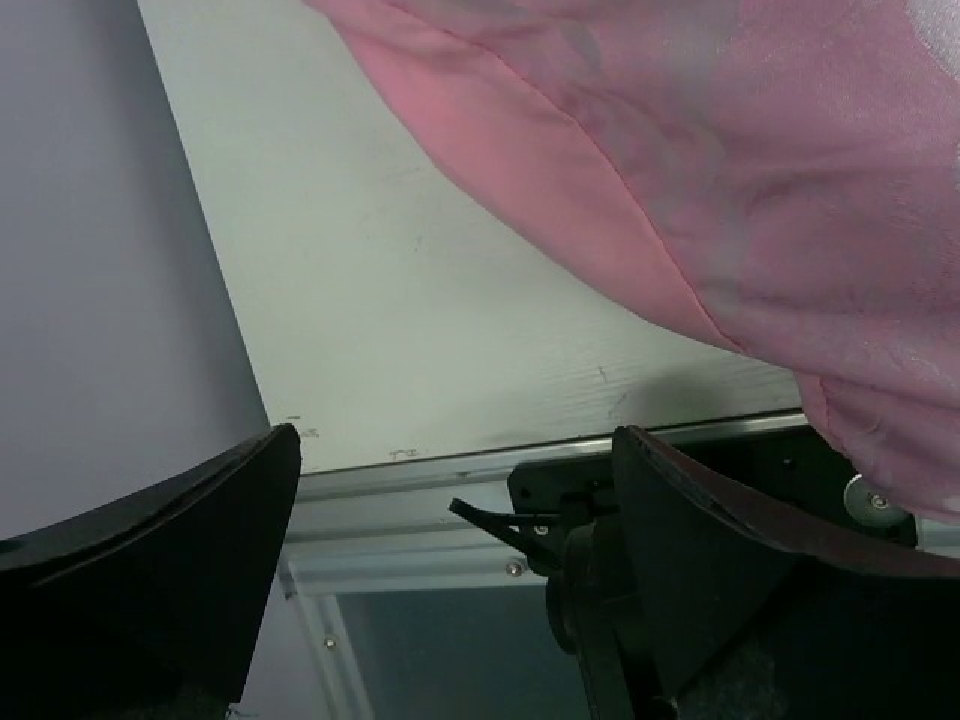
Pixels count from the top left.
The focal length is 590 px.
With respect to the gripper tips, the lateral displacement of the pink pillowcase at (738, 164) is 7.2 cm right.
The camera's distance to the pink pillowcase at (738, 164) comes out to 15.5 cm.
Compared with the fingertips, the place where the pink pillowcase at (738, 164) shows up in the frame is higher.
